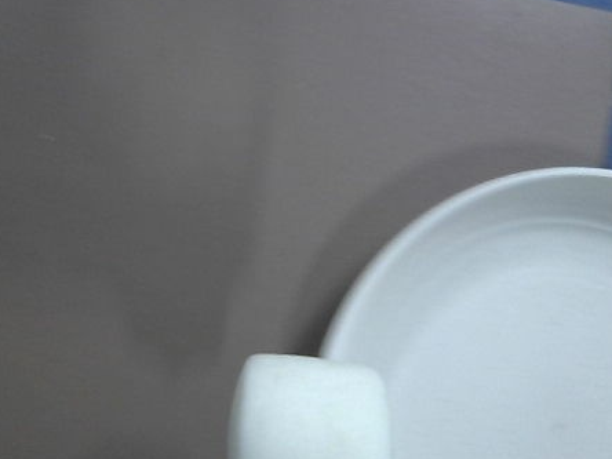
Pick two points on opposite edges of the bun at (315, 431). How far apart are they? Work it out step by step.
Physical size ≈ 3.5 cm
Opposite edges: (229, 431), (389, 431)
Size in pixels = 389 - 229 = 160 px
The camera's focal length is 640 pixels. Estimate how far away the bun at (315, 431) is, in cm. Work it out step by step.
Distance from the camera = focal length · physical size / size in pixels = 640 · 3.5 / 160 = 14.0 cm
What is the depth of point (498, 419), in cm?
25.5
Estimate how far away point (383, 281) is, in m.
0.242
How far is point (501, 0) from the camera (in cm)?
28.3
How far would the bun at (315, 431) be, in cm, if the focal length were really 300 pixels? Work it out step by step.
Distance from the camera = focal length · physical size / size in pixels = 300 · 3.5 / 160 = 6.6 cm
